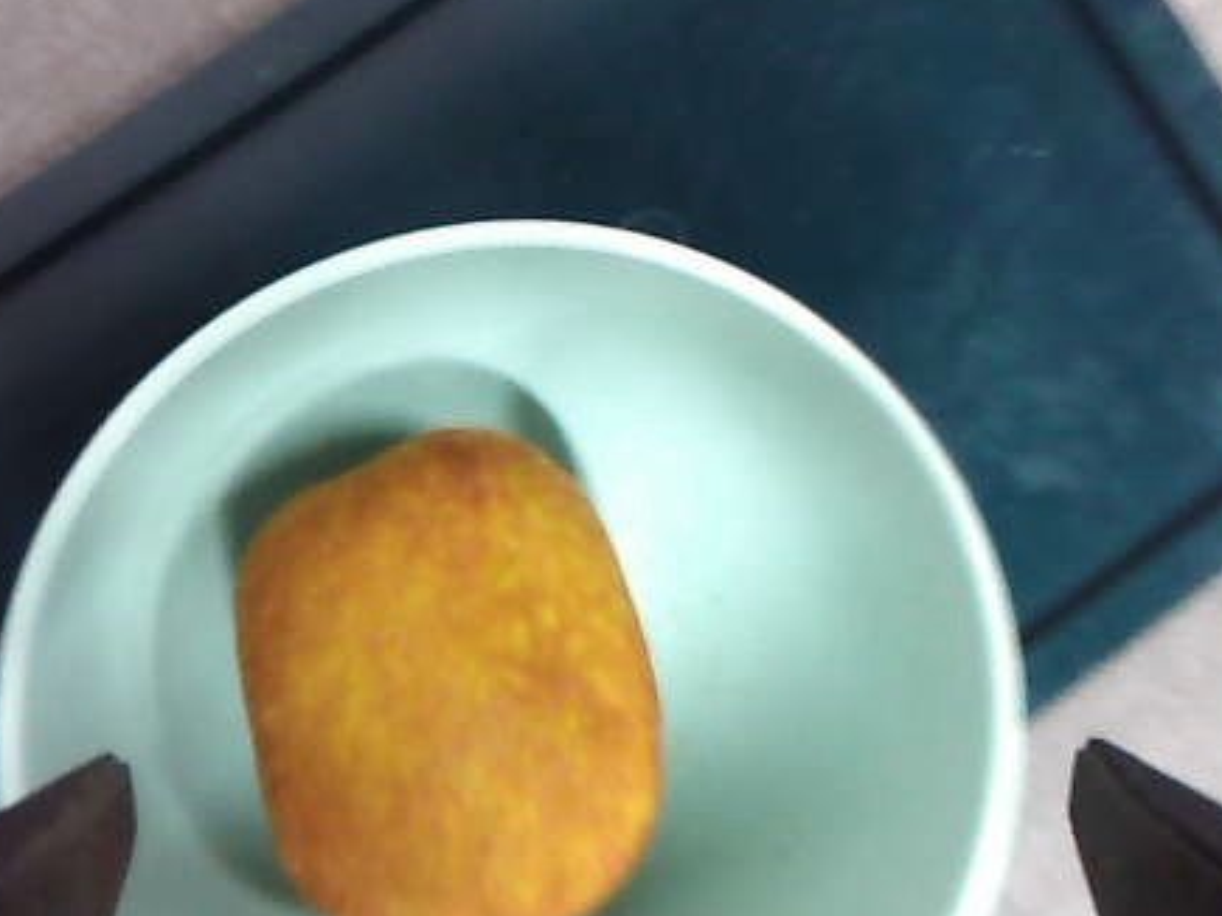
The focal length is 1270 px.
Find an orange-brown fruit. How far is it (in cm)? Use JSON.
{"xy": [450, 687], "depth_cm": 16.1}
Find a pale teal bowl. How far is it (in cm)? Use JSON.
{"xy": [813, 448], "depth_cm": 17.8}
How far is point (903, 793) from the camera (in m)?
0.17
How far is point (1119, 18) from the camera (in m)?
0.22
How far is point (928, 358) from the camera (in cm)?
21.6
